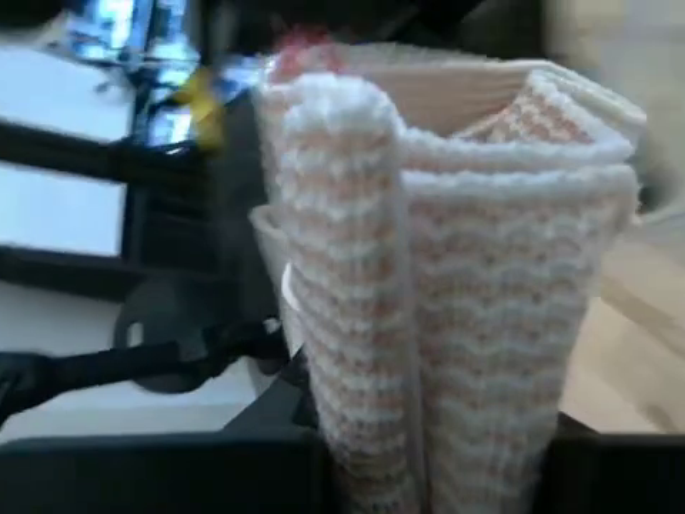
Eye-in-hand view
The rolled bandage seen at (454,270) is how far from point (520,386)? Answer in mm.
~18 millimetres
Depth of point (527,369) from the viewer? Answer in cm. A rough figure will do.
6 centimetres from the camera.
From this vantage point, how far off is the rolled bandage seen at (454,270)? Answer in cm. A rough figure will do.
6 centimetres from the camera.
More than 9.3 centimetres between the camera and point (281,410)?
No
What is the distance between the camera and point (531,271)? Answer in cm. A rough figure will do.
Looks like 6 centimetres.
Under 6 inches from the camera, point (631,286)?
No
